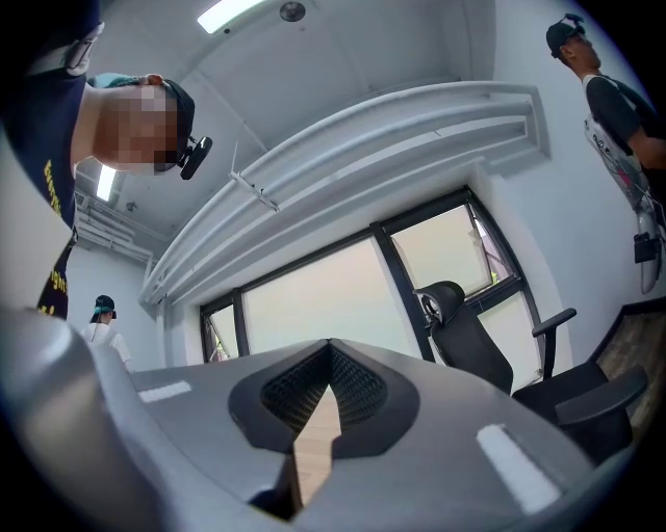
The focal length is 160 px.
Input: how far away is pixel (271, 308) from the camera in this shot
Answer in meters.
Output: About 1.537 metres
Input: how far away is pixel (387, 210) from the camera in this shot
Answer in meters.
Output: About 1.145 metres
Input: how far away is pixel (363, 193) from the camera in this shot
Answer in meters.
Output: About 1.079 metres
Input: how far away is pixel (254, 249) from the camera in this shot
Answer in meters.
Output: About 1.352 metres
